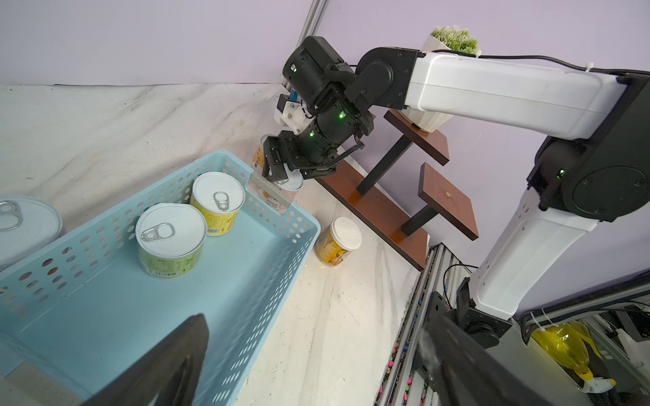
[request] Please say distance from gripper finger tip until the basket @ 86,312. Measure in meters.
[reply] 0.30
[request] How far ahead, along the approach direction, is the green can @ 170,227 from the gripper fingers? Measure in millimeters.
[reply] 176
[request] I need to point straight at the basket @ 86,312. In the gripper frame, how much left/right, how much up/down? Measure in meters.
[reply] left: 0.25; down: 0.13
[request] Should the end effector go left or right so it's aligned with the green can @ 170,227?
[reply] left
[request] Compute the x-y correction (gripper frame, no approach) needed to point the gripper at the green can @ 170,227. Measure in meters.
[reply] left: 0.18; down: 0.07
